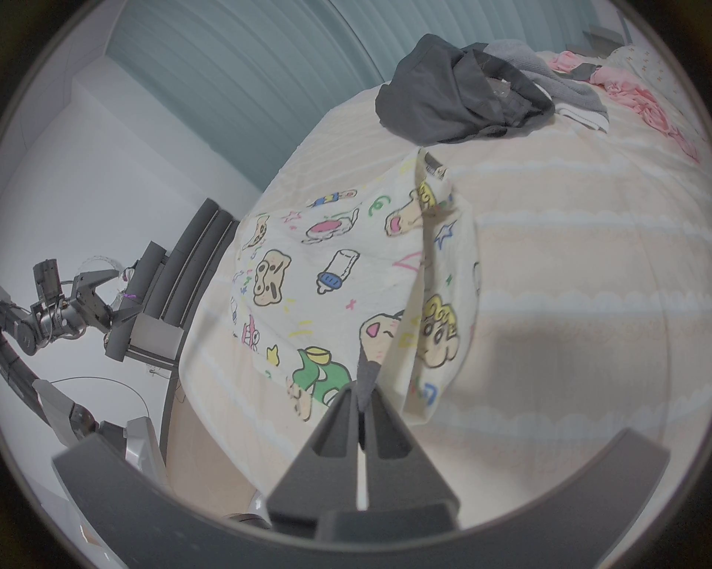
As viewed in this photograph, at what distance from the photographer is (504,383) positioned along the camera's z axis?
0.09m

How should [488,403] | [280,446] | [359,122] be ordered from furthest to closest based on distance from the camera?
1. [359,122]
2. [280,446]
3. [488,403]

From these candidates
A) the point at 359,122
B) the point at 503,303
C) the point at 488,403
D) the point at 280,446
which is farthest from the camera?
the point at 359,122

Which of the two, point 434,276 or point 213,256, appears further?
point 213,256

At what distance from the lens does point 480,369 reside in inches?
3.89

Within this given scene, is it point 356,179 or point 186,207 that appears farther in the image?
point 186,207

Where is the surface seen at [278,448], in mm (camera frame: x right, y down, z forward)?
(-71, 151, 136)

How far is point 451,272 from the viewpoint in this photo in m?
0.12

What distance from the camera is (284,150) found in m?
1.49

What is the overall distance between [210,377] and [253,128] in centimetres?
194.4

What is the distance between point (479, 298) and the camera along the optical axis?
0.12m

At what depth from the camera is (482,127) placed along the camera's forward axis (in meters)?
0.17

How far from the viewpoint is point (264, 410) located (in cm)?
16.4

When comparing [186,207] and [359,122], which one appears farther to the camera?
[186,207]

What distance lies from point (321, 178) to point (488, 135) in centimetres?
30.5

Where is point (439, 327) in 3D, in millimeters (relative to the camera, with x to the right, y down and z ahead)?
(49, 24, 104)

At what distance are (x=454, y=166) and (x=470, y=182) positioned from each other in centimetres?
3.9

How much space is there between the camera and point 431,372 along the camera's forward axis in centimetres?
9.6

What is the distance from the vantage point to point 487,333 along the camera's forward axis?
0.11 meters

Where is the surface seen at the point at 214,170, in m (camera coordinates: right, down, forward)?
(-1.402, -1.146, 1.464)

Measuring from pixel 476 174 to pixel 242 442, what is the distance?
15.40 inches

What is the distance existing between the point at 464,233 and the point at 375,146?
0.30 meters

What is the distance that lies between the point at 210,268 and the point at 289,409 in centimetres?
188.7
